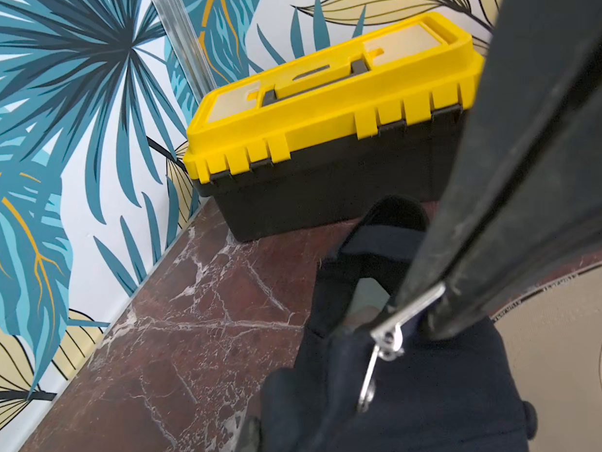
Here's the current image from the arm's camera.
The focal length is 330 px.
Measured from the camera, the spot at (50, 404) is 405 millimeters away.
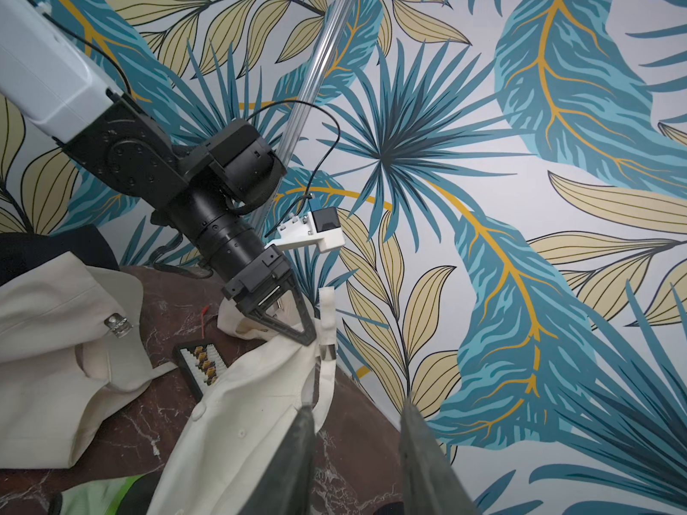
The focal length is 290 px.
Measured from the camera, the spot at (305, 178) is 846 millimeters away.
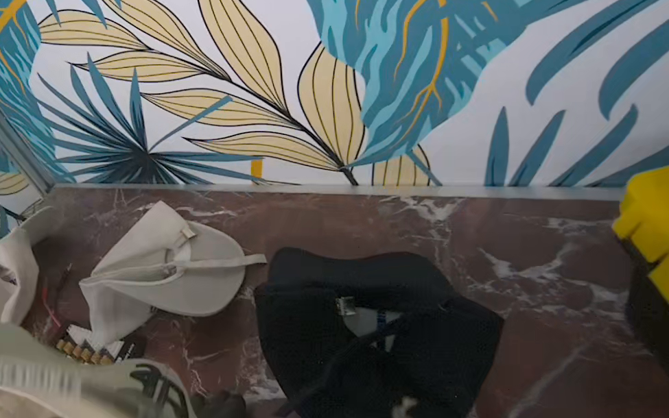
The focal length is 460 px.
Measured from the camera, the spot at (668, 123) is 557 millimeters away.
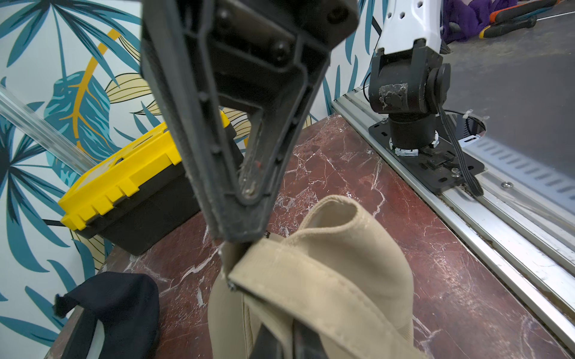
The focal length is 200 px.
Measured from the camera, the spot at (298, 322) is 69 millimeters away.
